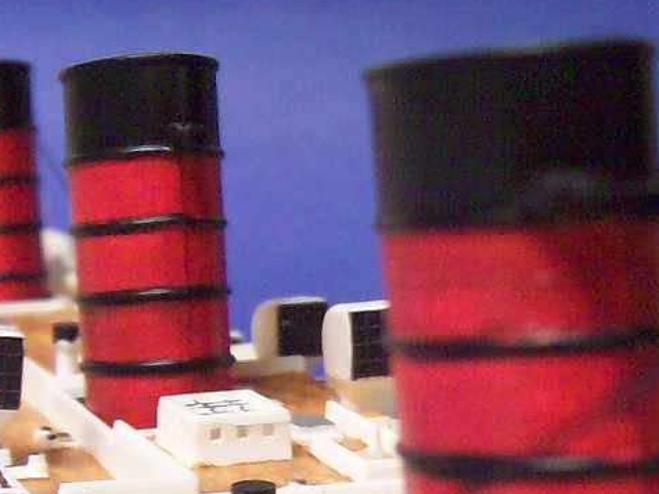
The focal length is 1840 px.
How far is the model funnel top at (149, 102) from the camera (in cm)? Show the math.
Edges: (64, 108), (218, 108)
Physical size ≈ 1.4 cm
Apparent size = 218 − 64 = 154 px
Depth = focal length × physical size / apparent size = 1840 × 1.4 / 154 = 16.7 cm
